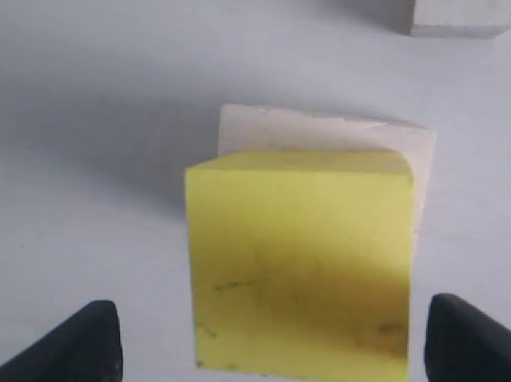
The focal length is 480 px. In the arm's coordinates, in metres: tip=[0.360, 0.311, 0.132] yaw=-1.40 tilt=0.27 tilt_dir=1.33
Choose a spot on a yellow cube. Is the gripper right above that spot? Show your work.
Yellow cube: pixel (301, 236)
Where the gripper would land: (283, 312)
Error right in the image ≈ 0.004 m
Error up in the image ≈ 0.022 m
Image right, in the arm's axes = (cos(yaw), sin(yaw)) = (cos(-1.40), sin(-1.40)) = (0.170, -0.985)
Image up, in the arm's axes = (-sin(yaw), cos(yaw)) = (0.985, 0.170)
Move = error right × image right + error up × image up = 0.004 × (0.170, -0.985) + 0.022 × (0.985, 0.170) = (0.022, 0.000) m
Target = tip + move = (0.360, 0.311) + (0.022, 0.000) = (0.382, 0.311) m
Distance to move = √(0.022² + 0.000²) = 0.022 m
Lined up (within 0.02 m)? 0.022 ≥ 0.02, so no
